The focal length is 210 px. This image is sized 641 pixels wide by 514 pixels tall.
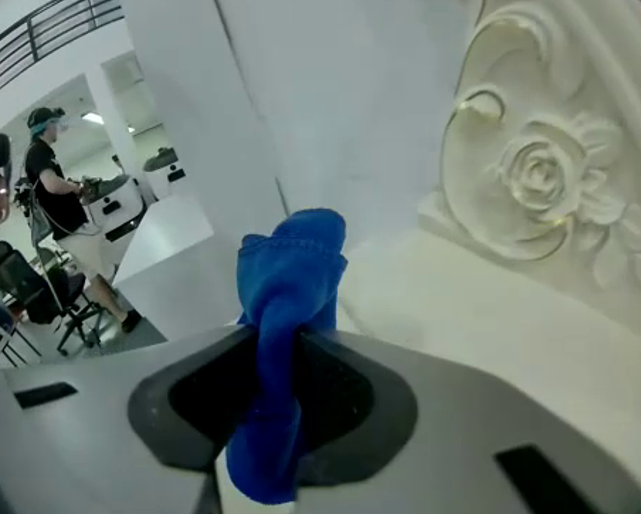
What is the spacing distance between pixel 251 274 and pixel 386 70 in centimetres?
26.4

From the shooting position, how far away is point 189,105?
39.6cm

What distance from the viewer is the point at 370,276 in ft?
0.72

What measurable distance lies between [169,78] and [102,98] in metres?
2.35

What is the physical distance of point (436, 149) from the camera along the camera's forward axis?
0.21 metres

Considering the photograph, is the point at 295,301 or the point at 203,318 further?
the point at 203,318

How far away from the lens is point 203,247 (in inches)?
23.23

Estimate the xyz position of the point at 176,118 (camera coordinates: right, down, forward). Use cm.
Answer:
(-35.5, -34.9, 39.3)

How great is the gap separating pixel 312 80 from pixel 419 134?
0.21 m

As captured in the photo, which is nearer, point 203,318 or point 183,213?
point 203,318

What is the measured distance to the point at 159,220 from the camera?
0.82 meters

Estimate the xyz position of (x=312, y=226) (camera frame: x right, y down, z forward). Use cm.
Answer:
(-0.4, -1.6, 11.3)

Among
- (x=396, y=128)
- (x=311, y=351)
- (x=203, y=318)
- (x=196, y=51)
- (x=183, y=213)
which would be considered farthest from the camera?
(x=183, y=213)

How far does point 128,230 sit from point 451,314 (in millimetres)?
2234

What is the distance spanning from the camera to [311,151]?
41.0 cm

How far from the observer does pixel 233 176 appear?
0.55 meters

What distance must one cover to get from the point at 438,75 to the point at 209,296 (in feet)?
2.56

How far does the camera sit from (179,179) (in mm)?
1507

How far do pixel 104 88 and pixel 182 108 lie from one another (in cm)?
240.8

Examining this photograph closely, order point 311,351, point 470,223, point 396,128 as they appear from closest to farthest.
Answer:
1. point 311,351
2. point 470,223
3. point 396,128

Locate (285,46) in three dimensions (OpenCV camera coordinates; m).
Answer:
(-0.043, -0.374, 0.273)

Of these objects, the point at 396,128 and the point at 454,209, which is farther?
the point at 396,128

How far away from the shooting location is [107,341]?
1.25 metres
